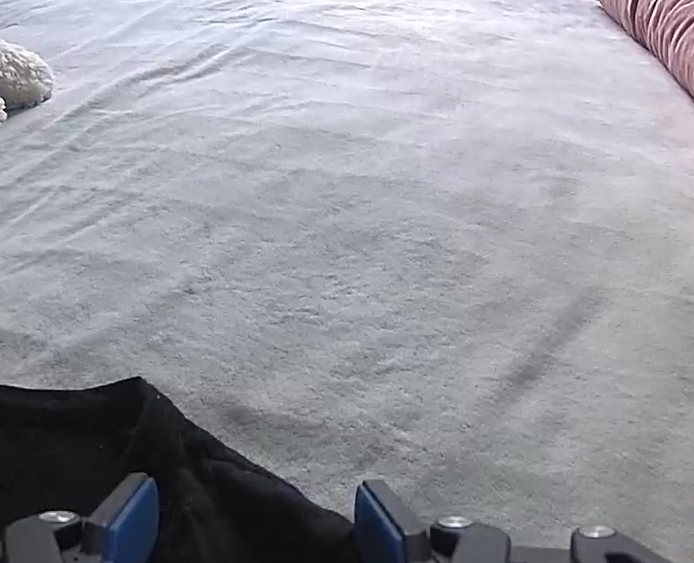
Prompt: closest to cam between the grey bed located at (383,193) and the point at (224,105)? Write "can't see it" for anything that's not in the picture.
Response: the grey bed located at (383,193)

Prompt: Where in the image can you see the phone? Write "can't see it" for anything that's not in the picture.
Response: can't see it

